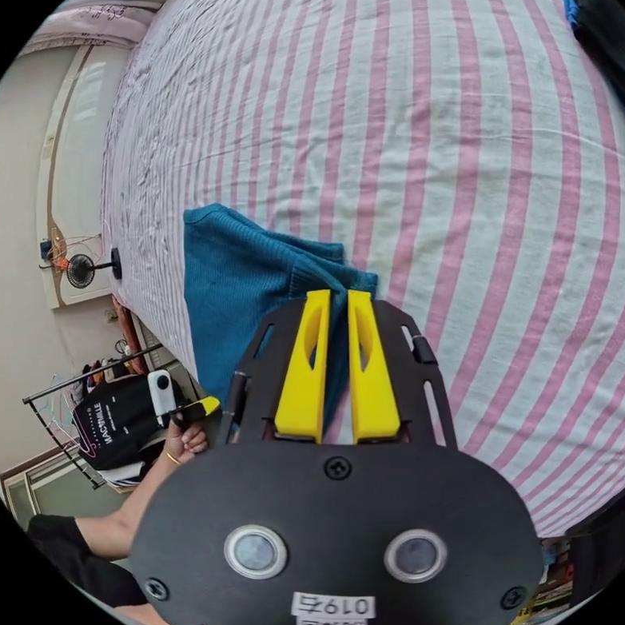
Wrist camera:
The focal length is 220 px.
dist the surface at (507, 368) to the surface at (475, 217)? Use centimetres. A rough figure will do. approx. 10 centimetres
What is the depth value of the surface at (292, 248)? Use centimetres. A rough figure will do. approx. 17 centimetres
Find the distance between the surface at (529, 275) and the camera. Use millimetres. approx. 91 millimetres
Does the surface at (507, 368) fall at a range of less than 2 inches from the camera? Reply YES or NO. NO
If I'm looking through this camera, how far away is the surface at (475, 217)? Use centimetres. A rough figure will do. approx. 10 centimetres
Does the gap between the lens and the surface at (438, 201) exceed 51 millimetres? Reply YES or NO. YES
